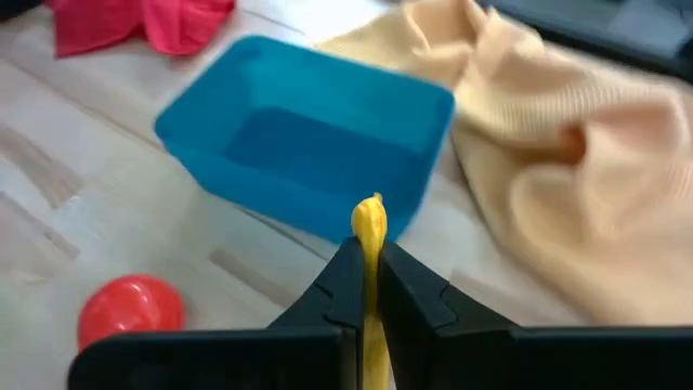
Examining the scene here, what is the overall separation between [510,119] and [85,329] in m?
0.31

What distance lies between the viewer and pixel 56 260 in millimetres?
251

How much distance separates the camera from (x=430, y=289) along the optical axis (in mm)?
73

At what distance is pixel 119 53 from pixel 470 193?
39.4 centimetres

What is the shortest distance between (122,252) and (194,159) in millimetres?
91

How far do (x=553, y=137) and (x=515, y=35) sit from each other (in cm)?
15.2

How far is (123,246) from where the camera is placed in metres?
0.26

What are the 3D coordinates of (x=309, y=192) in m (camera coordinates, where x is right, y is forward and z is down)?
(-0.022, 0.223, -0.002)

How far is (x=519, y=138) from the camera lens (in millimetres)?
264

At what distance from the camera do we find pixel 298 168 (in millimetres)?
297

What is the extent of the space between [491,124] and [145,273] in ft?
0.92

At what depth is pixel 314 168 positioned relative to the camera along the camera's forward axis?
0.973 feet

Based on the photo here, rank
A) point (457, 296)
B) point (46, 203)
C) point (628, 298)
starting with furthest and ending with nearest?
1. point (46, 203)
2. point (628, 298)
3. point (457, 296)

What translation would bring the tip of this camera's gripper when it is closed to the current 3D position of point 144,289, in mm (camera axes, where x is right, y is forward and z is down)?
(-125, 91, 36)

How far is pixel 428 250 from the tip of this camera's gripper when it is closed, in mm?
158

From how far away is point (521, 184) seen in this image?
0.844 feet

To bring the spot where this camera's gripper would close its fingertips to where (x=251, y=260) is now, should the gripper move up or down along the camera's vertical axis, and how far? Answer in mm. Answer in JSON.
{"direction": "down", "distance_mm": 29}

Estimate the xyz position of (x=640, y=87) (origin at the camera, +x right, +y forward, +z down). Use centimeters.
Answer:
(19.0, 22.3, -6.9)

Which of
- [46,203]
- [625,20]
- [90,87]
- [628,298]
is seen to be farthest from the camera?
[625,20]

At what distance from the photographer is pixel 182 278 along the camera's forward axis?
244mm

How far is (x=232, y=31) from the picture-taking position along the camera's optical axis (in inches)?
16.04

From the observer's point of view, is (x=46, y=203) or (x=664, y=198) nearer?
(x=664, y=198)

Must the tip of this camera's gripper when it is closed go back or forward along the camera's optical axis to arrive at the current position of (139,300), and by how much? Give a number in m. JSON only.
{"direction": "forward", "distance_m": 0.086}

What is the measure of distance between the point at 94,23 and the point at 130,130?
16.2 cm

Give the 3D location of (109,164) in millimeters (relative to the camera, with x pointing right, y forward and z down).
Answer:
(-201, 300, -26)

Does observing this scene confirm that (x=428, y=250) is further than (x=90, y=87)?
No

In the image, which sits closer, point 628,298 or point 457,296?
point 457,296
